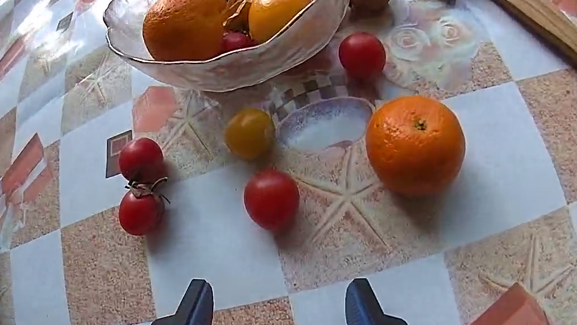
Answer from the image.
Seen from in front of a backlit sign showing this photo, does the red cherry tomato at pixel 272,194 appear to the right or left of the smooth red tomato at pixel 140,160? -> Right.
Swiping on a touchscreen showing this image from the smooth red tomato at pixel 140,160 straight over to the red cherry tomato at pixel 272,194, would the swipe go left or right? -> Right.
